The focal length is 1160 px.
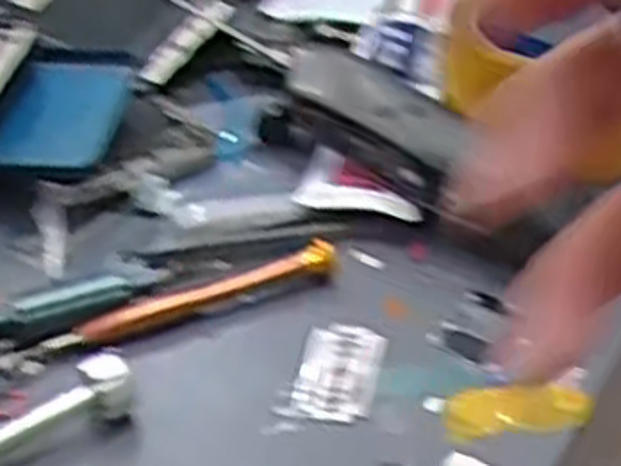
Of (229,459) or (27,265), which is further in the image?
(27,265)

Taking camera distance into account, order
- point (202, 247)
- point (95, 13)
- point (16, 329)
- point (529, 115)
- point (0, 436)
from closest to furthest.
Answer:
point (529, 115)
point (0, 436)
point (16, 329)
point (202, 247)
point (95, 13)

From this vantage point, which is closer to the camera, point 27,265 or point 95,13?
point 27,265

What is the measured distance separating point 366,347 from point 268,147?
0.417 feet

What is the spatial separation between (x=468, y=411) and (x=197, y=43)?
237mm

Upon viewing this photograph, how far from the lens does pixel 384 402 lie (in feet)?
1.159

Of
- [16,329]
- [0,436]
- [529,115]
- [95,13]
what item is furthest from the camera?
[95,13]

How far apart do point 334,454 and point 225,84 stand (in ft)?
0.740

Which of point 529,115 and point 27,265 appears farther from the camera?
point 27,265

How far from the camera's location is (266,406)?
0.354 metres

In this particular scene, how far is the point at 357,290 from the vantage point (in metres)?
0.398

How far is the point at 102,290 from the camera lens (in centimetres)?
38.2

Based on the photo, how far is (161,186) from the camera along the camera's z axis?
1.439 feet

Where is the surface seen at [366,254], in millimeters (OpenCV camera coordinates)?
(20, 8, 413)

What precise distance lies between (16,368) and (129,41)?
8.58 inches

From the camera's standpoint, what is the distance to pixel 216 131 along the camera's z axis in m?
0.480

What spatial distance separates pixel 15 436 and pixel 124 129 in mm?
160

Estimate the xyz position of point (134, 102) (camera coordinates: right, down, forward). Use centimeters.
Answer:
(-7.2, -5.3, 48.0)

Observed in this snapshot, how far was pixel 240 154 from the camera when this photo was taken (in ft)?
1.526

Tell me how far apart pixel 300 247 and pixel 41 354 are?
0.094m

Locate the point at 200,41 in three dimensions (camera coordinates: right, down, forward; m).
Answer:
(-0.049, -0.085, 0.519)

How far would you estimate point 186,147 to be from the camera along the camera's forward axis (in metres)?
0.460

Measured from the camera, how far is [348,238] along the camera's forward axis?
0.416 m
